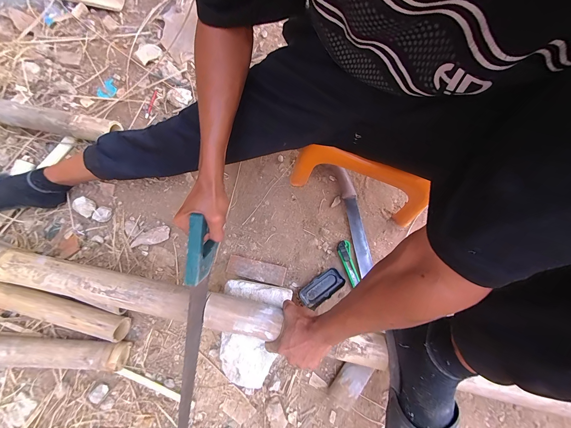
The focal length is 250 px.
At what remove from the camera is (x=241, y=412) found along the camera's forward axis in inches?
20.78

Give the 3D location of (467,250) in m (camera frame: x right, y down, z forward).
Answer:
(0.134, 0.027, 0.182)

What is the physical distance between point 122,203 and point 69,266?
0.23 meters

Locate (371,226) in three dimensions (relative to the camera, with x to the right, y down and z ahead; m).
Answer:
(0.217, 0.033, 0.621)

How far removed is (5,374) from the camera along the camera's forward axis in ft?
1.79

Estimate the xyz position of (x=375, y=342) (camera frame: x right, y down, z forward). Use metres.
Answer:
(0.158, 0.226, 0.433)

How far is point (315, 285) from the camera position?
0.59m

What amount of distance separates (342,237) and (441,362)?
33.5 cm

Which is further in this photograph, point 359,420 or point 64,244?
point 64,244

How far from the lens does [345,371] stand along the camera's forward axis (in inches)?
20.41

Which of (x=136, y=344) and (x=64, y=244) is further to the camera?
(x=64, y=244)

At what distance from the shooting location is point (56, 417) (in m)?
0.53

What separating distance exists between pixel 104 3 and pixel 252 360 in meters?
1.13

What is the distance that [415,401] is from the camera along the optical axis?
35.2cm

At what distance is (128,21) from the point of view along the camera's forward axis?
0.79 m

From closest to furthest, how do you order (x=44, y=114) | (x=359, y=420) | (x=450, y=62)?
(x=450, y=62) → (x=359, y=420) → (x=44, y=114)

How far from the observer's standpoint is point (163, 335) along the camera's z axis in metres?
0.57

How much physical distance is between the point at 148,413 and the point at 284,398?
0.945 ft

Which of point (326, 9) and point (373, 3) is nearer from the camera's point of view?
point (373, 3)

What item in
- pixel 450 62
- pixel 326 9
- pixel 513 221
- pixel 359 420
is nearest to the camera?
pixel 513 221

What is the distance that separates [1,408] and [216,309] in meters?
0.56

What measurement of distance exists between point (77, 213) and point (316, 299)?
651 millimetres

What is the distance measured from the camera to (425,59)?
207mm
